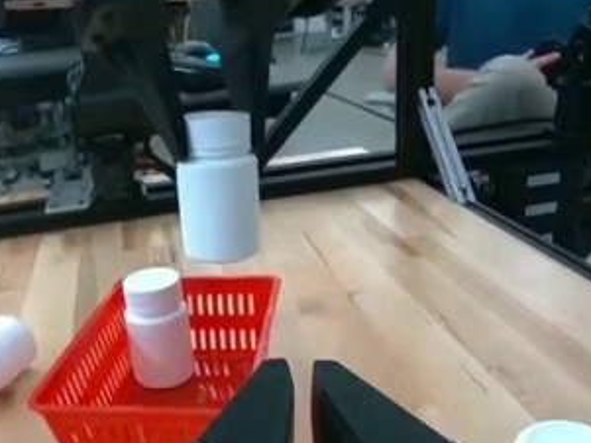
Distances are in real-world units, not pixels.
### Distance, pixel (124, 46) to pixel (544, 410)? No need to be exact.
31 centimeters

### Distance, pixel (403, 381) to pixel (83, 400)? No need to be exact.
20 centimeters

### Distance, pixel (134, 383) to pixel (358, 214)? No need to be exact.
36 centimeters

### Of pixel (83, 400) and pixel (403, 381), which sits deeper in the scene?
pixel (403, 381)

